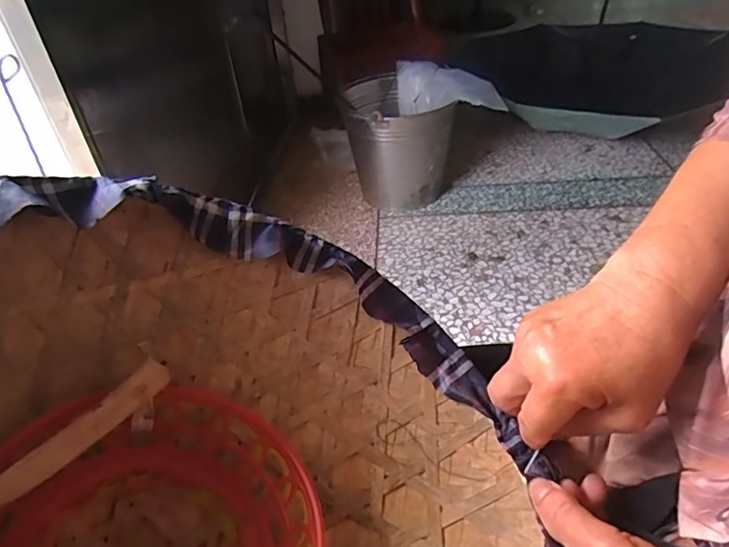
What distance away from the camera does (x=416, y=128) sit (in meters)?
1.197

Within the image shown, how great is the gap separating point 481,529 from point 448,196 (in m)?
1.176

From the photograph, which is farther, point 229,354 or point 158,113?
point 158,113

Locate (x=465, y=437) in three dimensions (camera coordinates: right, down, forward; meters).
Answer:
(0.070, 0.114, 0.347)

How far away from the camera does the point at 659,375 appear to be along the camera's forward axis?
0.875 ft

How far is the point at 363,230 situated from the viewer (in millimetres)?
1317

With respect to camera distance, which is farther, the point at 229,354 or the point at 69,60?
the point at 69,60

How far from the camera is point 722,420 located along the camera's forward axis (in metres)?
0.261

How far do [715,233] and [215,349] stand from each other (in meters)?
0.326

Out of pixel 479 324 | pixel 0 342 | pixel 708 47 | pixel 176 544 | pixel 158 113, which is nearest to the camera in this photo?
pixel 0 342

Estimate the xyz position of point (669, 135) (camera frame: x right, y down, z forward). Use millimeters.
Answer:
(905, -410, 1518)

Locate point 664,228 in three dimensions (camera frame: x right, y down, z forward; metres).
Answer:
(0.175, -0.026, 0.299)

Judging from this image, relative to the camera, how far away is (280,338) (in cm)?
37.9

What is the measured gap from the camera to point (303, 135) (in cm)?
156.8

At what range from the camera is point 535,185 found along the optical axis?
4.660 ft

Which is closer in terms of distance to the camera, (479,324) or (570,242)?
(479,324)

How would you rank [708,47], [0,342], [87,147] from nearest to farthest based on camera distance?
[0,342]
[87,147]
[708,47]

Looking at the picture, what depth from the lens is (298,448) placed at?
0.356 m

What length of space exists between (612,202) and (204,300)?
1241mm

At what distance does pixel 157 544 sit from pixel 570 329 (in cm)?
30.0

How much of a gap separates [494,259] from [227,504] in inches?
37.52

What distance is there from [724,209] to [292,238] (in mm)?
281

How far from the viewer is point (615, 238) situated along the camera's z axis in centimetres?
120.5
